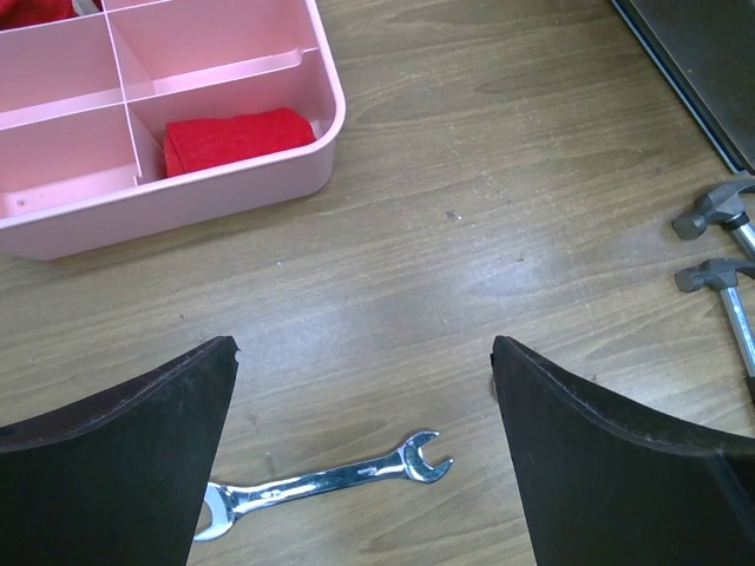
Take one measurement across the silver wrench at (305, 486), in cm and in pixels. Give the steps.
True size: about 13.7 cm
Opposite edges: (211, 511), (422, 456)
Size in pixels = sqrt((422 - 211)^2 + (511 - 456)^2) = 218 px
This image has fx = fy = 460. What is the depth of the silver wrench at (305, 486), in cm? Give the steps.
Depth = focal length * true size / size in pixels = 460 * 13.7 / 218 = 28.9 cm
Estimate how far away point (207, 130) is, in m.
0.27
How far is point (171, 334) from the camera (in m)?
0.30
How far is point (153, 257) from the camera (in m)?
0.31
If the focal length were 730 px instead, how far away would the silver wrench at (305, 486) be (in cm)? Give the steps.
Depth = focal length * true size / size in pixels = 730 * 13.7 / 218 = 45.9 cm
